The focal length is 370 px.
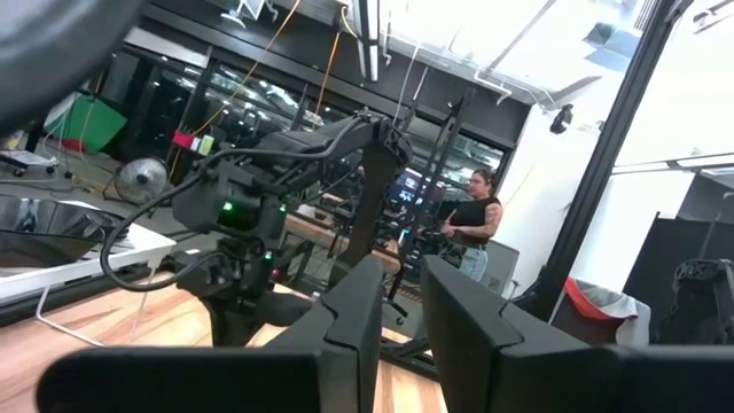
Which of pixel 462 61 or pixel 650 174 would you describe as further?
pixel 462 61

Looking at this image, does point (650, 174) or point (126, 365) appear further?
point (650, 174)

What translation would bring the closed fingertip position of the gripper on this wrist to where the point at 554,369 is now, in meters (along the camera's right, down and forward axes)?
(0.012, 0.000, -0.066)

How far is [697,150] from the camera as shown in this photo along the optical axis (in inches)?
120.74

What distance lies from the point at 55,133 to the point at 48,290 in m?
5.003

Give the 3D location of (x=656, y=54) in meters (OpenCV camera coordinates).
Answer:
(0.553, -0.299, 0.707)

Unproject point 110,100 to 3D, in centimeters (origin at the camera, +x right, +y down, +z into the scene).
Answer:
(-313.7, -132.9, 445.5)

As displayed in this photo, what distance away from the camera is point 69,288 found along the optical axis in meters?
0.528

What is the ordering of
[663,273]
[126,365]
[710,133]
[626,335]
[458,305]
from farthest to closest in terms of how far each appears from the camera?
[710,133] → [663,273] → [626,335] → [458,305] → [126,365]

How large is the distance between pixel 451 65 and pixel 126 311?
415.2 centimetres

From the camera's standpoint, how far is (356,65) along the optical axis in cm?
430.7

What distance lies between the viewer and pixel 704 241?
2.119m

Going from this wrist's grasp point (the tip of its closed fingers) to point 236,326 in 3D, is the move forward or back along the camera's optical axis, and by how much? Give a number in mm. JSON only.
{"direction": "forward", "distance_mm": 303}

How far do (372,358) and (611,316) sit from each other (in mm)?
2303

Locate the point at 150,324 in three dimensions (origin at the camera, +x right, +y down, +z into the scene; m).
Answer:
(-0.322, 0.168, 0.542)

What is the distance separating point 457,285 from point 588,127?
4.303 metres

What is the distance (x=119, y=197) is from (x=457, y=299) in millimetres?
4277

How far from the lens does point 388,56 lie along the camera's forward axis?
427.9 cm

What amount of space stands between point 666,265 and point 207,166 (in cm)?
281.7

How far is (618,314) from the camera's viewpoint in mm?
1918

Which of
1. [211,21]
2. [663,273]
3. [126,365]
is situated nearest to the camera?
[126,365]

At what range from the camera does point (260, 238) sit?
1.320 ft

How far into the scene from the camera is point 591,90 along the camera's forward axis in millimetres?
3572

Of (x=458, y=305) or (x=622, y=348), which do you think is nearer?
(x=622, y=348)

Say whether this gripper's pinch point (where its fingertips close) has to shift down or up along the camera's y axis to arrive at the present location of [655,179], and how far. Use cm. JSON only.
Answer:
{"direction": "up", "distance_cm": 29.7}

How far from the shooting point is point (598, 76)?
133.32 inches

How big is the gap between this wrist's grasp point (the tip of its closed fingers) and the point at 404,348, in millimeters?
703
